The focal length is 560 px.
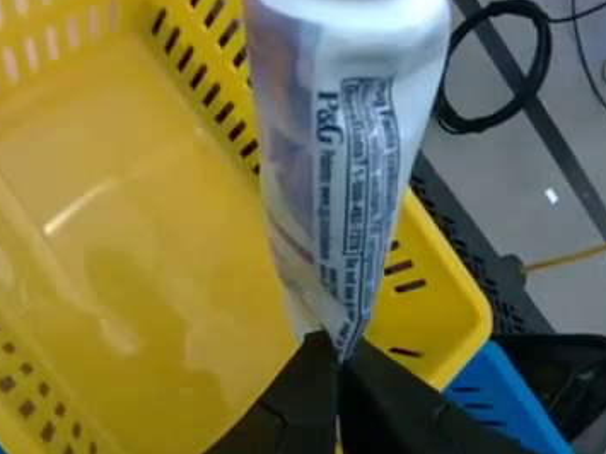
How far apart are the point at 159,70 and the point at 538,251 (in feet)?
4.391

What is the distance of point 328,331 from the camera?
102mm

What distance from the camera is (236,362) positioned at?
0.574 ft

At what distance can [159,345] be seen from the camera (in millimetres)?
168

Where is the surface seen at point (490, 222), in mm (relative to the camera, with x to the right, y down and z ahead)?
(440, -8, 1320)

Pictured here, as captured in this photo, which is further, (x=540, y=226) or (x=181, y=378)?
(x=540, y=226)

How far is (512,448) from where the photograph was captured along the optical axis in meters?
0.061

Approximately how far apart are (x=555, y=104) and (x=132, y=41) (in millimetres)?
1499

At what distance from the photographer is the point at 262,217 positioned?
0.189 meters

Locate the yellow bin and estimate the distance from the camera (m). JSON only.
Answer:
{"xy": [55, 241], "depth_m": 0.163}

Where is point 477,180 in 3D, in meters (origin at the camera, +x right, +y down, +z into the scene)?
(0.408, -0.109, 1.326)

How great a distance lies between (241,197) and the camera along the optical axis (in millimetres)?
187

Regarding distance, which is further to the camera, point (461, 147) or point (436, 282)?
point (461, 147)

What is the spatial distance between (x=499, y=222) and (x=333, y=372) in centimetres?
132.8

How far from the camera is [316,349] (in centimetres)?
9.5

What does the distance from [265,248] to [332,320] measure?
0.090m

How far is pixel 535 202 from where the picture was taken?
138.8cm

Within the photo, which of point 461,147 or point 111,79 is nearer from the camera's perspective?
point 111,79
